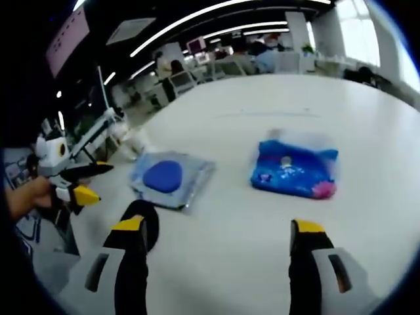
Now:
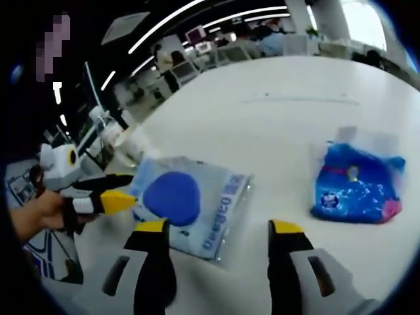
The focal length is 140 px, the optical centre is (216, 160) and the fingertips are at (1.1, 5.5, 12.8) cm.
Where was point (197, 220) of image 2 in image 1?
[178, 188]
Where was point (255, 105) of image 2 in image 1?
[235, 118]
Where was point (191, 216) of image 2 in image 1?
[174, 186]
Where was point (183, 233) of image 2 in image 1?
[168, 196]
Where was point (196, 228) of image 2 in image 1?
[176, 192]
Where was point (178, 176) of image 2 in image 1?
[169, 163]
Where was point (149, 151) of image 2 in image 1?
[148, 146]
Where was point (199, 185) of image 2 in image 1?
[183, 168]
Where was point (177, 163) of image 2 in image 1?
[169, 155]
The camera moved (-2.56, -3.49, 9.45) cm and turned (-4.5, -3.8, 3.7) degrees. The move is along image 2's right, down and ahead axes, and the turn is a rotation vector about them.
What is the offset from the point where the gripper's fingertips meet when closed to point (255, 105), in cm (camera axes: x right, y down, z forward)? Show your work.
Match in image 1: (235, 118)
Lens distortion: too large to triangulate
Estimated depth: about 27.6 cm
Right of the camera: about 8.4 cm
Down from the camera: about -11.7 cm
From the fingertips = (right, down, depth) - fingertips = (8.4, -11.7, 27.6) - (1.1, 5.5, 12.8) = (7.3, -17.2, 14.8) cm
Between the fingers? no
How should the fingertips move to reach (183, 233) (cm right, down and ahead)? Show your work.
Match in image 1: (168, 196)
Lens distortion: too large to triangulate
Estimated depth: about 14.1 cm
Right of the camera: about -3.8 cm
Down from the camera: about 8.5 cm
From the fingertips = (right, down, depth) - fingertips = (-3.8, 8.5, 14.1) - (1.1, 5.5, 12.8) = (-4.9, 3.0, 1.3) cm
Between the fingers? no
